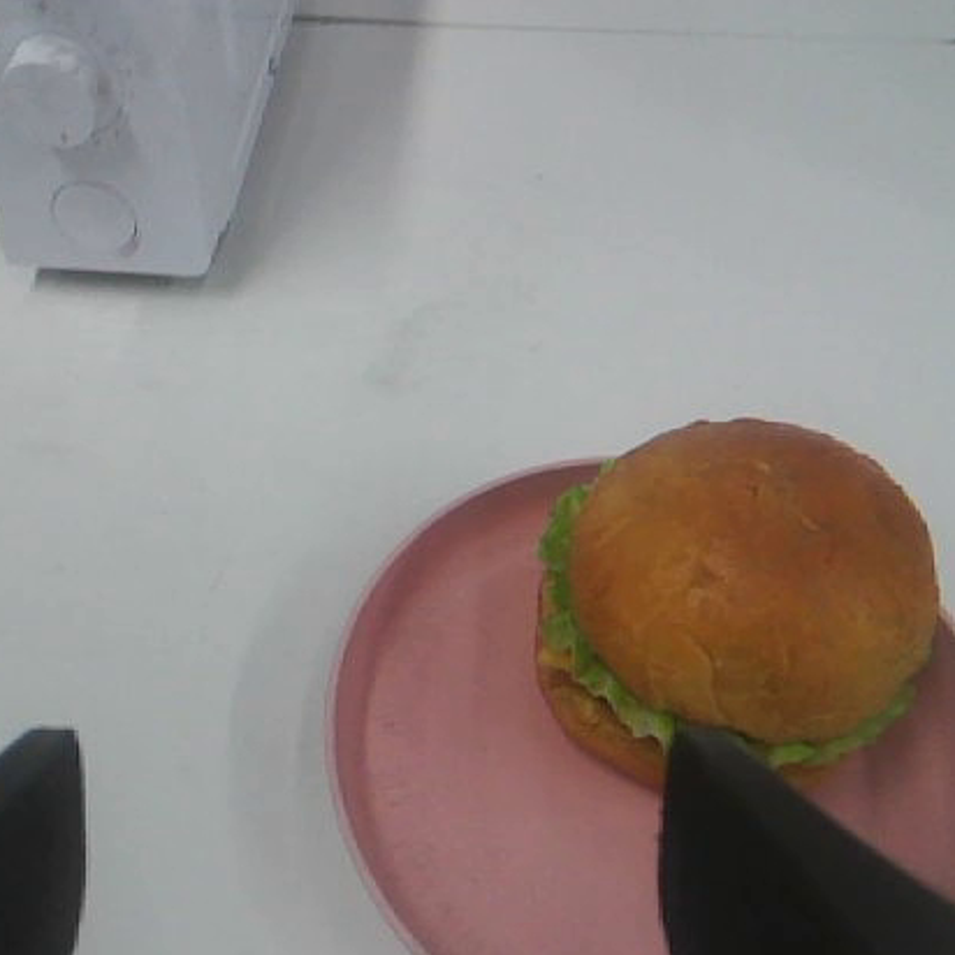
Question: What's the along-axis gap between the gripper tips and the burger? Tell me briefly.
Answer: About 17.0 centimetres.

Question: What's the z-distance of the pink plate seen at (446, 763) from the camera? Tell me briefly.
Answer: Maybe 38.0 centimetres.

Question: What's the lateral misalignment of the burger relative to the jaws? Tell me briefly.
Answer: Close to 9.9 centimetres right.

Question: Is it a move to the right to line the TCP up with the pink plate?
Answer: Yes.

